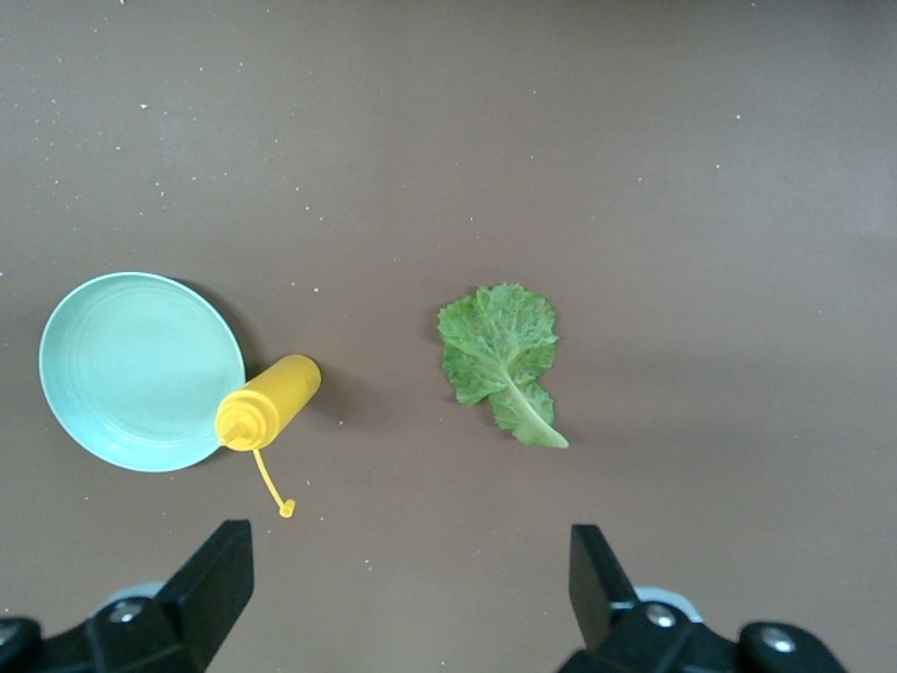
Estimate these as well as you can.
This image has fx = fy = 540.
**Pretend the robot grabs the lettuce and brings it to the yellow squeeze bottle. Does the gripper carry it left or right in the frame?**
Left.

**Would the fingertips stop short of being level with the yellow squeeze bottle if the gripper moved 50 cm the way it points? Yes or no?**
No.

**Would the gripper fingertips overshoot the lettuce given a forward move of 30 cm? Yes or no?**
No.

